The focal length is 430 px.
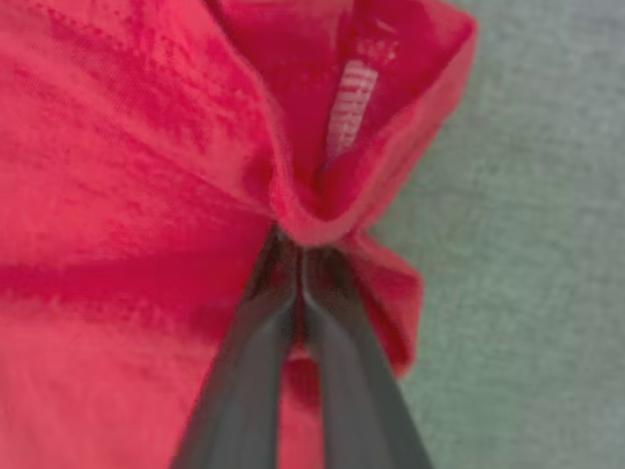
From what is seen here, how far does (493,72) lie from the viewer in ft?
0.252

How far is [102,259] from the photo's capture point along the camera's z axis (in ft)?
0.342

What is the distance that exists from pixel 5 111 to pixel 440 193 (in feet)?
0.327

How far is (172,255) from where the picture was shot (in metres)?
0.104

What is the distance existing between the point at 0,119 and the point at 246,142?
60 mm

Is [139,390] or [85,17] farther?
[139,390]

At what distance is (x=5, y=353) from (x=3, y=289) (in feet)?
0.064

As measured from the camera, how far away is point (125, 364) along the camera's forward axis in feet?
0.358

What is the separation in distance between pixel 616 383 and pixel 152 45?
0.133 metres

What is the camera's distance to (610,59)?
76 mm

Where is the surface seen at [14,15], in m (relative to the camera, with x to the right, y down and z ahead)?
(-0.065, -0.048, 0.085)

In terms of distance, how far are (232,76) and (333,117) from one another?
0.023 meters

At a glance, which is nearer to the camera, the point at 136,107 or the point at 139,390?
the point at 136,107

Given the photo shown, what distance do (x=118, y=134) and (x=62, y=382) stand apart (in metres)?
0.071

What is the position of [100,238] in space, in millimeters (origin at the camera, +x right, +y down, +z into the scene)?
(-52, 1, 102)

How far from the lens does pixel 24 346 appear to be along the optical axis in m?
0.109

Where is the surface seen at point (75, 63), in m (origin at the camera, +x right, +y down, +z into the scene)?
(-0.052, -0.037, 0.088)

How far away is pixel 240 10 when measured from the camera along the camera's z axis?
0.259 feet

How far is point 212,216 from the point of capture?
99mm

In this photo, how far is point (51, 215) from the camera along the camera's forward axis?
101 mm

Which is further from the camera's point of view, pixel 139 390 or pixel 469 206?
pixel 139 390
